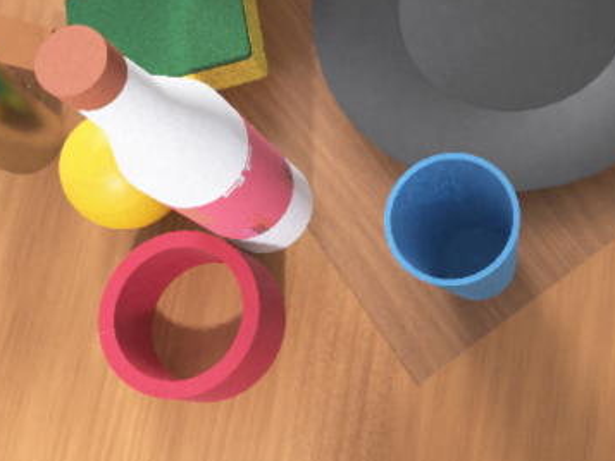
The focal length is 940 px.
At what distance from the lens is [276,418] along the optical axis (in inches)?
22.29

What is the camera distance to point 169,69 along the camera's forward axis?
0.597 meters

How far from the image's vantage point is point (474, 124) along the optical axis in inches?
22.15

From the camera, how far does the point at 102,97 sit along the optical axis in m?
0.387

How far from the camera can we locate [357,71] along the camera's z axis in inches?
23.11

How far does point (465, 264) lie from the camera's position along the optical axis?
0.549 metres

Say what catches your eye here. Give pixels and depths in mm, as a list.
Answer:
- bottle (180, 141): 438 mm
- sponge (181, 21): 602 mm

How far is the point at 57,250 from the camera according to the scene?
2.075 feet

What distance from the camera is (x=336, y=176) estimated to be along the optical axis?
0.589 meters
